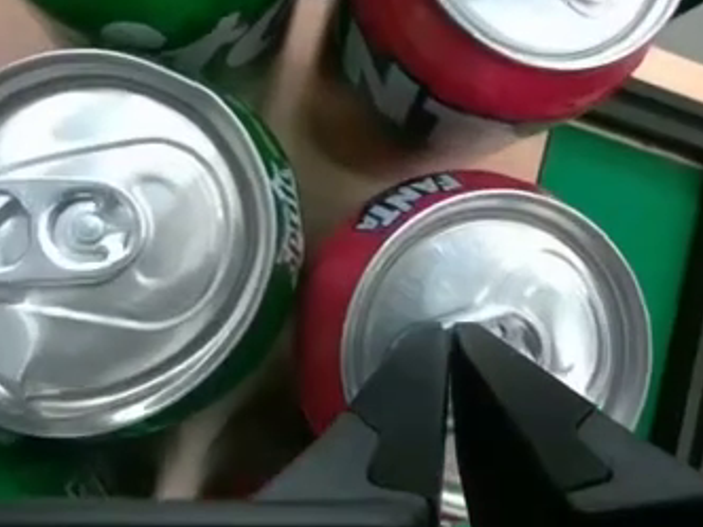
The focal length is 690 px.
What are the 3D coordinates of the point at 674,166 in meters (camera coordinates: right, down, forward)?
(0.146, -0.044, 0.299)

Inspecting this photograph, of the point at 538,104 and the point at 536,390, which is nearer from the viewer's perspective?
the point at 536,390

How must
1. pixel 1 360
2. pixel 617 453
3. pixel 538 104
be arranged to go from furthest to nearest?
pixel 538 104 > pixel 1 360 > pixel 617 453

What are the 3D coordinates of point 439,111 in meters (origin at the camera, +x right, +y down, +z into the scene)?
(0.018, -0.030, 0.134)

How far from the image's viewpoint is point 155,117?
0.10 meters

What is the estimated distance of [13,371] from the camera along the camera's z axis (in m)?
0.10

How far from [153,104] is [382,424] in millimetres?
62

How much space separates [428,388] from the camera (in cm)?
7.9

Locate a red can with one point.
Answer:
(475, 312)

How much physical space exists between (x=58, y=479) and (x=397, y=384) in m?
0.07

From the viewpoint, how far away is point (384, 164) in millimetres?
232

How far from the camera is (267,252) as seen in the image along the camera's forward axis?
4.20 inches

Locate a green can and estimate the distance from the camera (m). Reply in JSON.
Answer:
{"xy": [94, 246], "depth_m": 0.102}

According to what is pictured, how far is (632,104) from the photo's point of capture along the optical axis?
0.935ft

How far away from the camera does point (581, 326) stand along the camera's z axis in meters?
0.12

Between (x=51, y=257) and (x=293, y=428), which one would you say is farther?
(x=293, y=428)

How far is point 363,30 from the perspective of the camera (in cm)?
13.3

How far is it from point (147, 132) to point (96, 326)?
29 mm

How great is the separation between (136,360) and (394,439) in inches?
1.98
